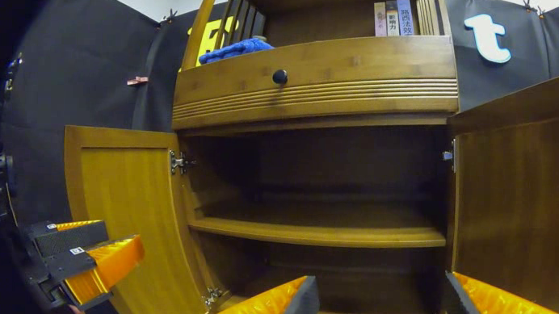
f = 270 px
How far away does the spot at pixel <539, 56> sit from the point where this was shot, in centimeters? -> I'd estimate 60.7 centimeters.
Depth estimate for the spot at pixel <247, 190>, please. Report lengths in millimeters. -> 827 millimeters, roughly.
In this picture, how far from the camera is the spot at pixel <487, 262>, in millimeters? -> The spot at pixel <487, 262> sits about 193 millimeters away.
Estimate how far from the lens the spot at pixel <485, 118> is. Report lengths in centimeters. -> 20.3 centimeters from the camera.
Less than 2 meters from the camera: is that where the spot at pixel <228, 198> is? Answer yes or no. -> yes
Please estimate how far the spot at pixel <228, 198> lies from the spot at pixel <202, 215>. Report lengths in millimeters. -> Best guess: 126 millimeters.
